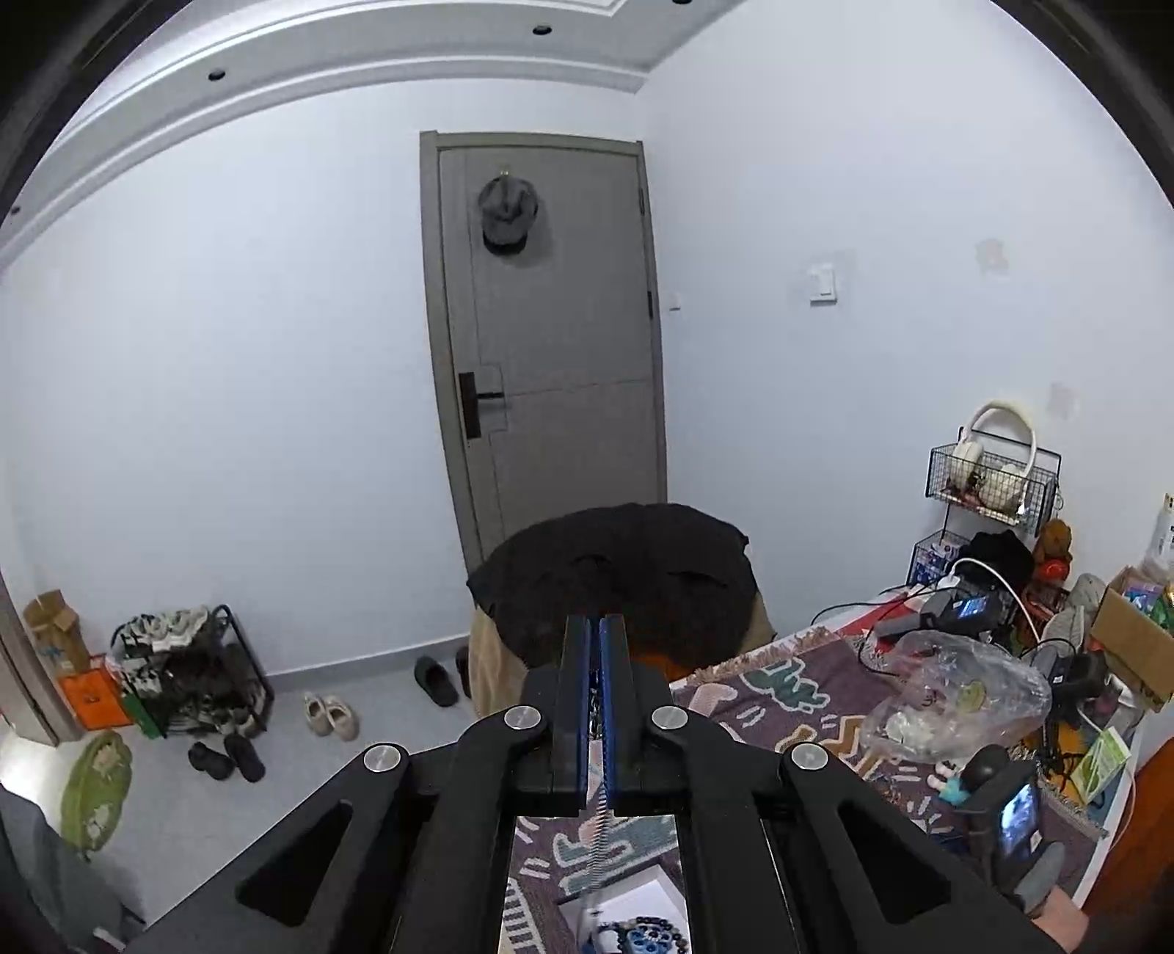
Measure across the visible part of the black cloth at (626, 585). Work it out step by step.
Actual size ≈ 49.9 cm
Endpoints: (468, 586), (756, 585)
Apparent size = sqrt((756 - 468)^2 + (586 - 585)^2) = 288 px
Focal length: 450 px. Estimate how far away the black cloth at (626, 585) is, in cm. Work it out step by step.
Depth = focal length * actual size / apparent size = 450 * 49.9 / 288 = 78.0 cm
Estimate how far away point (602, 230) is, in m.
1.502
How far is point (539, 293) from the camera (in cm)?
149.9
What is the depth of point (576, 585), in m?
0.699
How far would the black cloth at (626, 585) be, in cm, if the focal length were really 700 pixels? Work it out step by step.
Depth = focal length * actual size / apparent size = 700 * 49.9 / 288 = 121.3 cm
